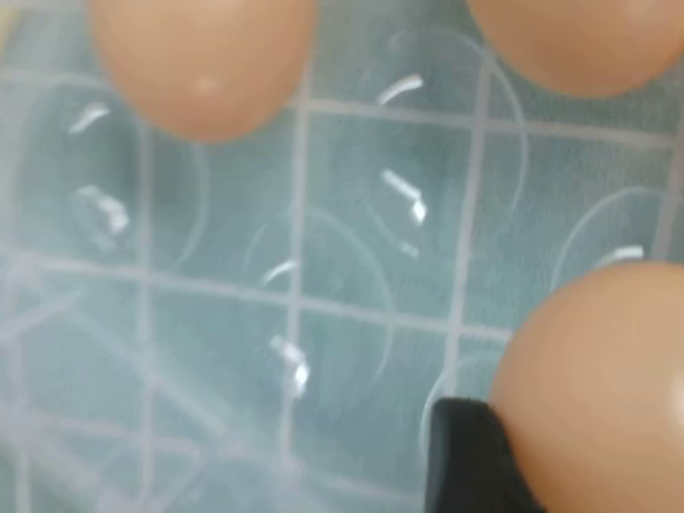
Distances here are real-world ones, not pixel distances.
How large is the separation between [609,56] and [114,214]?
0.424ft

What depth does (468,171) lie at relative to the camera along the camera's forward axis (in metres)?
0.191

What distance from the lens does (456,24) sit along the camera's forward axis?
0.599 feet

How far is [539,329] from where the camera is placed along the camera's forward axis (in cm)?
11.5

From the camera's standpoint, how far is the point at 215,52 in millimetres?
156

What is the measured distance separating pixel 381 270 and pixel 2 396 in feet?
0.402

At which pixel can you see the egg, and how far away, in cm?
[650, 435], 9.9 cm

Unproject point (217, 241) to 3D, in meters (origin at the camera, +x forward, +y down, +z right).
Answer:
(0.214, -0.004, -0.031)

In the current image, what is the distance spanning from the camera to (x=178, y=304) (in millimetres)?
223

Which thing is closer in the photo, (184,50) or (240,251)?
(184,50)

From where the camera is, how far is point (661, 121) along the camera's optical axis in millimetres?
177

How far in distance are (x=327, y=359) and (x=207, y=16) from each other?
94mm

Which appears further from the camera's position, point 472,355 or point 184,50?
point 472,355

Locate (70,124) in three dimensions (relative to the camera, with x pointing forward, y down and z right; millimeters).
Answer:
(216, -33, -67)

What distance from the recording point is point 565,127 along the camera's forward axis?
183mm

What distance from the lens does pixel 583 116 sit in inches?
7.12

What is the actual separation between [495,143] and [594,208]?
0.083ft

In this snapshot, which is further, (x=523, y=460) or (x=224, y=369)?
(x=224, y=369)
